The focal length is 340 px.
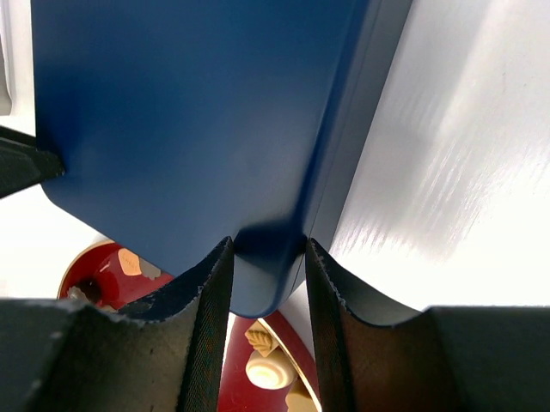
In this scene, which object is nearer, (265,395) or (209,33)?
(209,33)

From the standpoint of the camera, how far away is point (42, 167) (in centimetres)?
19.0

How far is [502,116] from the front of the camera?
14.7 centimetres

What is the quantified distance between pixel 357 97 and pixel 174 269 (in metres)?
0.12

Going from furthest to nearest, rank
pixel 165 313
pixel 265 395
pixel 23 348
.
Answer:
pixel 265 395
pixel 165 313
pixel 23 348

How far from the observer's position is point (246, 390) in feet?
0.84

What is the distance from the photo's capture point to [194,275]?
0.323 feet

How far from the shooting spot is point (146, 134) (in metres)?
0.16

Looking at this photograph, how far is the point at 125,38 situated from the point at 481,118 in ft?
0.54

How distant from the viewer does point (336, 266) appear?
0.11 meters

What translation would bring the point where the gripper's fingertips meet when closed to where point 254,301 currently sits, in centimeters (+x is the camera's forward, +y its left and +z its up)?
(0.2, 0.7, -2.5)

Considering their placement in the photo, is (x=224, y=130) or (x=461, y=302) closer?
(x=224, y=130)

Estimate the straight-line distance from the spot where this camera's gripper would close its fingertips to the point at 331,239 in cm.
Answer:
5.3

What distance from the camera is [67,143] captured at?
0.625 ft

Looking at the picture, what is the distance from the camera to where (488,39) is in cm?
14.3

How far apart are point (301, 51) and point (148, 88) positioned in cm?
7.6

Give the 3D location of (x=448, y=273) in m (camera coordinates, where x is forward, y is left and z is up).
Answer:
(0.172, -0.088, -0.035)

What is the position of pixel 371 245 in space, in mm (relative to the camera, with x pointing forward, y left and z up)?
(188, -53, -23)

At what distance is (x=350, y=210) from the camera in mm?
189

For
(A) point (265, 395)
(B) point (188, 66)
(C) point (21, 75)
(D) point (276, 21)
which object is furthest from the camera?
(C) point (21, 75)

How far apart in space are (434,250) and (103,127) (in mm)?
182

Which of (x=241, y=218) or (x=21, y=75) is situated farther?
(x=21, y=75)

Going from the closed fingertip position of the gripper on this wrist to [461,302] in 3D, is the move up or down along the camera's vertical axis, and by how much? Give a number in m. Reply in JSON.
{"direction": "down", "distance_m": 0.032}

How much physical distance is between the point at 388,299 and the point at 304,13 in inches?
3.76

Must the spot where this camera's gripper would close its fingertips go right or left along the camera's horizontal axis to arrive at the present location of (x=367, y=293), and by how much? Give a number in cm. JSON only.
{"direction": "right", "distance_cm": 2.6}

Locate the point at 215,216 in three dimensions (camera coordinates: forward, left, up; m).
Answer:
(0.152, 0.027, -0.005)

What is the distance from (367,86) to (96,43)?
5.12 inches
